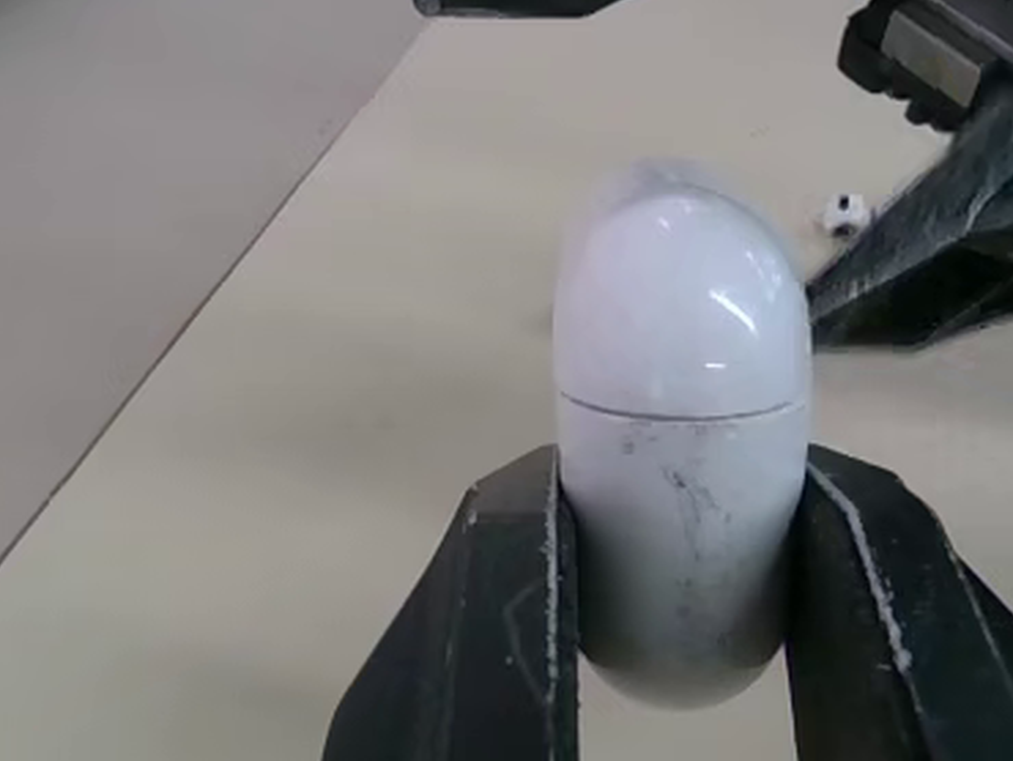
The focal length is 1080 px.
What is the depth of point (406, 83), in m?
0.420
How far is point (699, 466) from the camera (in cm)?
7.9
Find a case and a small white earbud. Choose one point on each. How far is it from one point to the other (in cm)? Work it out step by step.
Case: pixel (680, 411), depth ≈ 7.8 cm
Small white earbud: pixel (836, 209), depth ≈ 35.4 cm
Offset in the image plane ≈ 10.1 cm
Depth offset = 35.4 − 7.8 = 27.6 cm
Distance = √(offset in the image plane² + depth offset²) = √(10.1² + 27.6²) = 29.4 cm
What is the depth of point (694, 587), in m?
0.082
